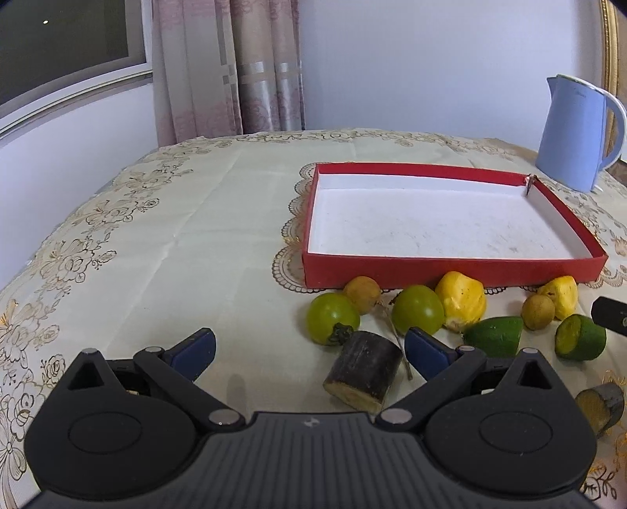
Between the red tray at (450, 270) and the surface at (216, 100), the lens is nearest to the red tray at (450, 270).
The range from the camera to the tablecloth at (176, 243) is 11 in.
Of the surface at (484, 177) and the surface at (349, 352), the more remote from the camera is the surface at (484, 177).
The depth gap between the surface at (491, 367) and the farther surface at (104, 220) is 10 in.
In this image, the depth of the surface at (544, 158) is roughly 17 in.
The photo places the surface at (283, 307) at a depth of 8 in.
A string stretched from the tablecloth at (176, 243) to the red tray at (450, 270) would measure 10 in.
